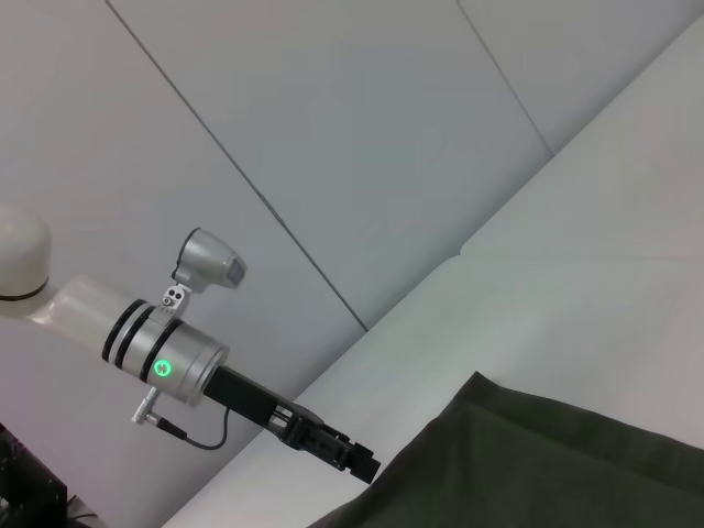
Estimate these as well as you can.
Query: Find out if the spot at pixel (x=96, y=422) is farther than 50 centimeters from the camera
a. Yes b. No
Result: a. Yes
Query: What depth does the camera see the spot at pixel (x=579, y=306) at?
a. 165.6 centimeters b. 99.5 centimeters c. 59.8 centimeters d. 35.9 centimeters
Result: c. 59.8 centimeters
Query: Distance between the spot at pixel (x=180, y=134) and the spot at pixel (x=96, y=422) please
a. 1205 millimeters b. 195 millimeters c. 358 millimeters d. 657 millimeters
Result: c. 358 millimeters
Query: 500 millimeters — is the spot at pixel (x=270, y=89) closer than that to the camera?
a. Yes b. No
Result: b. No
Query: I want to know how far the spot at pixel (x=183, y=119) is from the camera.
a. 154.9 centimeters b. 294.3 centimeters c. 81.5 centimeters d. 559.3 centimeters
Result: c. 81.5 centimeters
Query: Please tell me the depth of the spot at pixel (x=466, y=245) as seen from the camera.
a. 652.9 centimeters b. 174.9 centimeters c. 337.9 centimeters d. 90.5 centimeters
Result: d. 90.5 centimeters
